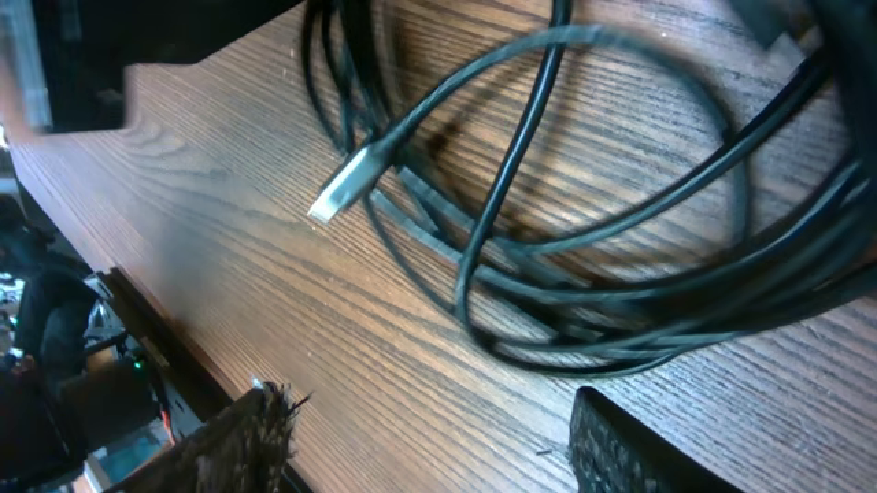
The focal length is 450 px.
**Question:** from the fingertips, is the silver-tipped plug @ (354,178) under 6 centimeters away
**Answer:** No.

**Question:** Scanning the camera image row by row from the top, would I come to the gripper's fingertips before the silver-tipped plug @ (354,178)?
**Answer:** No.

